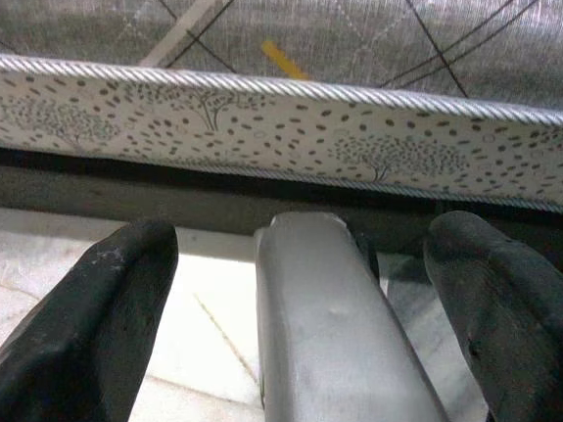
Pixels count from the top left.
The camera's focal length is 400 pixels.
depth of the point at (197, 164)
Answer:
roughly 14.8 in
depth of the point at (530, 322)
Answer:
roughly 2.4 in
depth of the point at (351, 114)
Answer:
roughly 10.4 in
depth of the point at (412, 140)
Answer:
roughly 11.2 in
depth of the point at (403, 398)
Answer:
roughly 4.5 in
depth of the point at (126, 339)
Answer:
roughly 2.7 in
